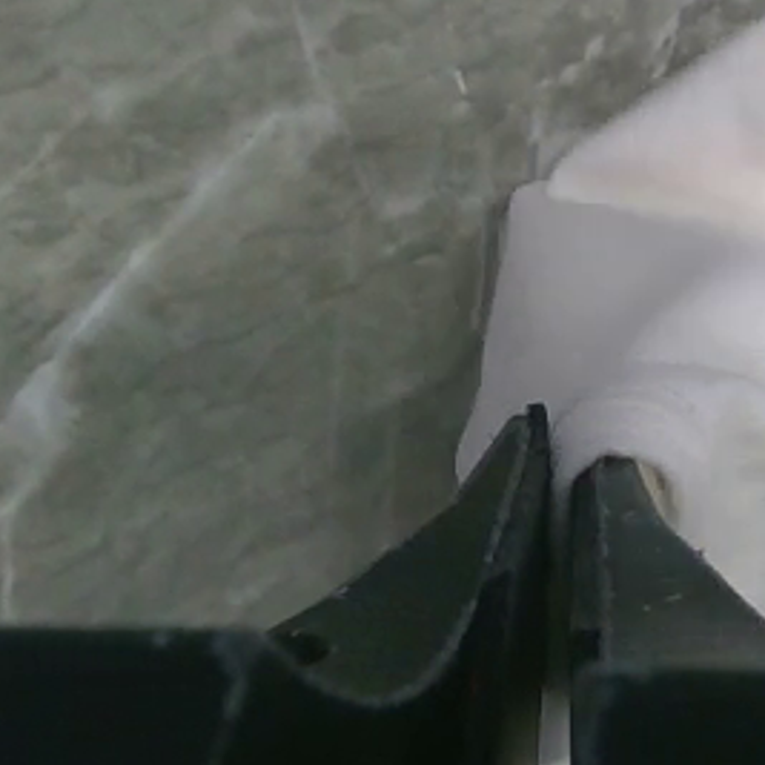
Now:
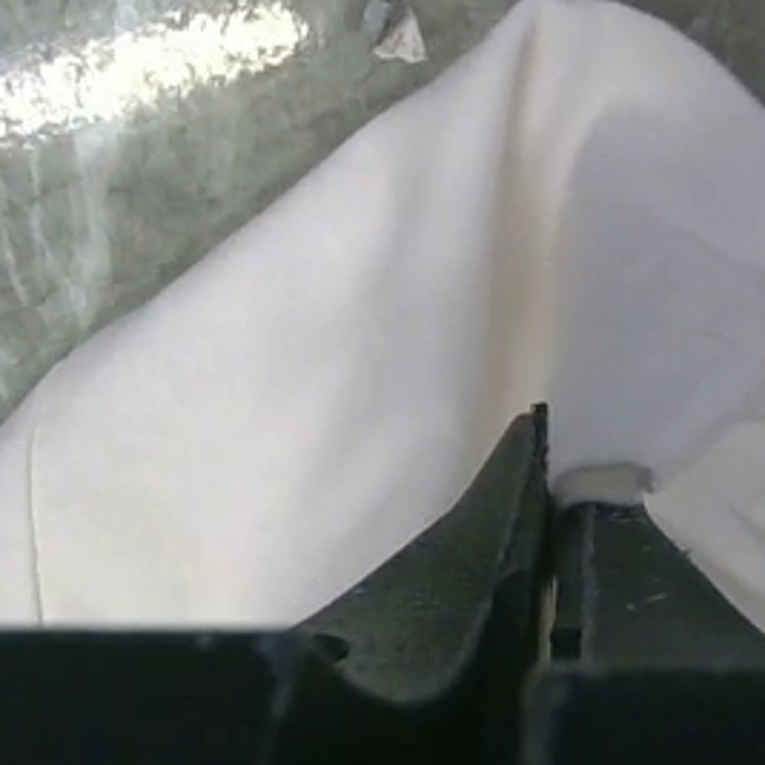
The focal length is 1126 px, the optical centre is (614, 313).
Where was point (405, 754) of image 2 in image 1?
on the gripper
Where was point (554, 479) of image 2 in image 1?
on the gripper
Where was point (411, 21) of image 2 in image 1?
out of view
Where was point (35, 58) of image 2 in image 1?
out of view
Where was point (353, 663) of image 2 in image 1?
on the gripper
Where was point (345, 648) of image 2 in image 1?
on the gripper
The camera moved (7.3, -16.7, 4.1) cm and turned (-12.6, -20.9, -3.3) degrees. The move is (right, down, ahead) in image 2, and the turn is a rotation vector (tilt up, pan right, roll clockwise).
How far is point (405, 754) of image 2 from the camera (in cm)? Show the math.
Match in image 1: it moves with the camera, so can't triangulate
Depth by eye ≈ 4.5 cm
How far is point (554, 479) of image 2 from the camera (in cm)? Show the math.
Match in image 1: it moves with the camera, so can't triangulate
Depth by eye ≈ 12.1 cm
